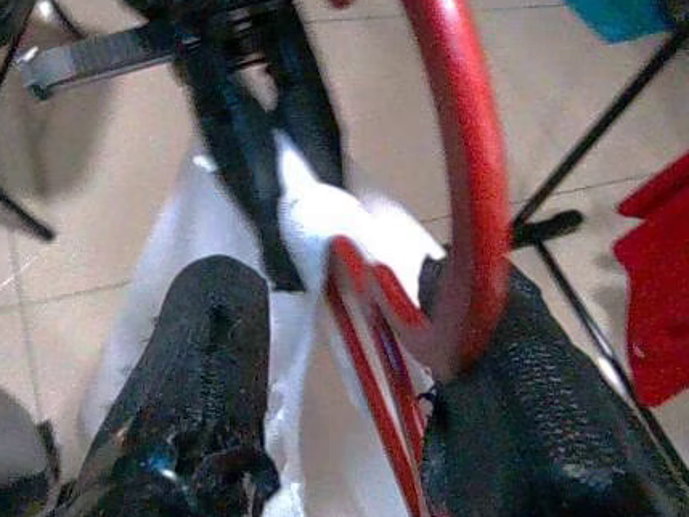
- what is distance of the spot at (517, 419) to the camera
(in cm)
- ~6.4 centimeters
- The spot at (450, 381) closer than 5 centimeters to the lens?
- no
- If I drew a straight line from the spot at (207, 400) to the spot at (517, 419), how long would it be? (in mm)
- ~31 millimeters
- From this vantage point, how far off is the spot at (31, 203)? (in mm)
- ~1003 millimeters
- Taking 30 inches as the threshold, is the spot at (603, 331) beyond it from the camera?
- yes
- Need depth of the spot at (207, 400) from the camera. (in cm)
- ~6.7 centimeters
